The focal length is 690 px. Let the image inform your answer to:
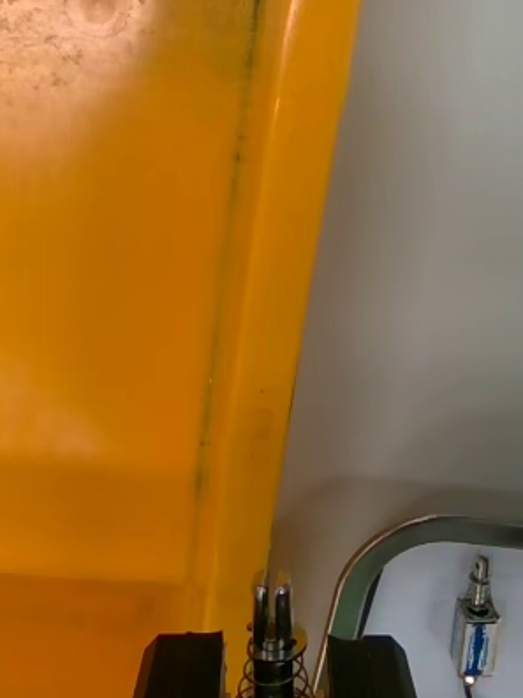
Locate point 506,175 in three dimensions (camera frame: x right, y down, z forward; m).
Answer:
(0.084, -0.059, 0.232)

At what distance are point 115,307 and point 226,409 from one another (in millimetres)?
65

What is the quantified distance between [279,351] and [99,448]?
113 mm

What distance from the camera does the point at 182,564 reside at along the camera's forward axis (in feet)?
0.930

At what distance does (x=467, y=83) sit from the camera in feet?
0.725

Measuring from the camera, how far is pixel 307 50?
15.1 cm

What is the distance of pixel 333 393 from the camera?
25.9 centimetres

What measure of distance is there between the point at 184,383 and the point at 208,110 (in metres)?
0.096

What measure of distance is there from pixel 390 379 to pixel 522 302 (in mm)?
56

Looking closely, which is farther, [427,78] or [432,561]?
[432,561]

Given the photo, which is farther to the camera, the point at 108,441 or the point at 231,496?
the point at 108,441

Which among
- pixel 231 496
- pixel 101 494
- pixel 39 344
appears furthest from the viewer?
pixel 101 494

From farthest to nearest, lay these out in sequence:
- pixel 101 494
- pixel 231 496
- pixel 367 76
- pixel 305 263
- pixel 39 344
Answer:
pixel 101 494 → pixel 39 344 → pixel 367 76 → pixel 231 496 → pixel 305 263

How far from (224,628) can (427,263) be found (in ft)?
0.450

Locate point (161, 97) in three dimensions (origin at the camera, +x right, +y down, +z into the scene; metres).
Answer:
(-0.032, -0.079, 0.217)

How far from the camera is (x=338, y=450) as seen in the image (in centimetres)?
26.7

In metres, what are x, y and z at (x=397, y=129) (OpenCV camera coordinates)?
(0.045, -0.072, 0.225)

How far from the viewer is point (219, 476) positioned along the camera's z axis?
0.204 metres

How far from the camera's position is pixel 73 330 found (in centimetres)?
24.4

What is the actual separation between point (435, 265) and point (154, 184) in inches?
3.98

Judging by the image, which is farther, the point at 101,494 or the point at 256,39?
the point at 101,494

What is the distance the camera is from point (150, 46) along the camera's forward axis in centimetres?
21.1

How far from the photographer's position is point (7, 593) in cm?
27.6
